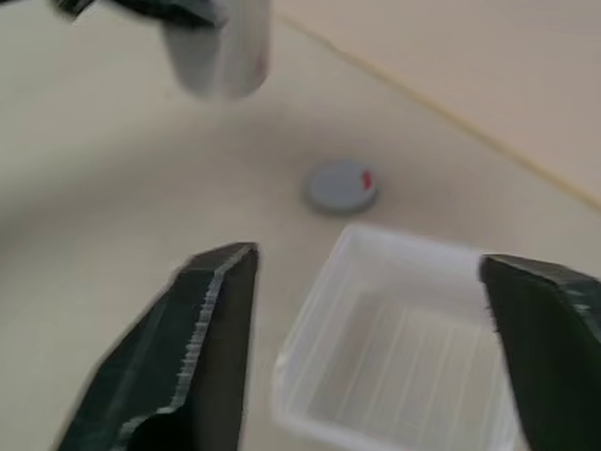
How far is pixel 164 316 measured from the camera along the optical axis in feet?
0.235

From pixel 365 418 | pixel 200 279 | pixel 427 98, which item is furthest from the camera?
pixel 427 98

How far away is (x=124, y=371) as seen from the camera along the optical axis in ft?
0.216

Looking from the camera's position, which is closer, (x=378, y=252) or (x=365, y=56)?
(x=378, y=252)

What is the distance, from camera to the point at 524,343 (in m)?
0.085

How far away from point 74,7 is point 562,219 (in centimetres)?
29.5

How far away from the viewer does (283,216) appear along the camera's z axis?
37.0 centimetres

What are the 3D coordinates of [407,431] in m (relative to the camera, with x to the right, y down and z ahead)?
(0.049, 0.095, 0.262)

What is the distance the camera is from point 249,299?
93 millimetres

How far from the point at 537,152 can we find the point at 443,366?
0.192m

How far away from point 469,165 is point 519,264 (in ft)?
1.041

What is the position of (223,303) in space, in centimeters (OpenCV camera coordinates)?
(-1.0, 1.0, 7.6)

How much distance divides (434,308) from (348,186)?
11.1cm

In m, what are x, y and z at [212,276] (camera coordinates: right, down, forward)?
(-0.012, 0.007, 0.078)

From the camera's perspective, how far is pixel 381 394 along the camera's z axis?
0.278 m

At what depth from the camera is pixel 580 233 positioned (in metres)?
0.341

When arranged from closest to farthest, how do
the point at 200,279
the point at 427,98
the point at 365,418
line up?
the point at 200,279 → the point at 365,418 → the point at 427,98

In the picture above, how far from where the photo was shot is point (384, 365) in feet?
0.949

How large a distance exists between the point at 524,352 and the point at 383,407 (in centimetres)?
20.0

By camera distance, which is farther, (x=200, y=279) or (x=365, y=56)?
(x=365, y=56)

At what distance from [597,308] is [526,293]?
0.014 meters

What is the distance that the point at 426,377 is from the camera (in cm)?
28.3
